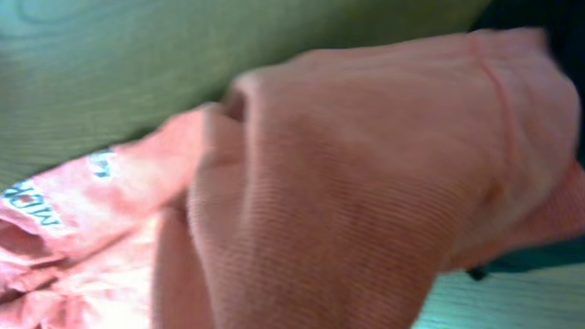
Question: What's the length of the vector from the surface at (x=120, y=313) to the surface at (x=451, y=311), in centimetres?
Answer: about 30.7 cm

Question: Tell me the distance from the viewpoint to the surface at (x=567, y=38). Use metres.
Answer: about 0.128 m

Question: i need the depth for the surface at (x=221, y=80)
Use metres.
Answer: about 0.223 m

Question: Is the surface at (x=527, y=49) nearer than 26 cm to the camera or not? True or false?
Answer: true

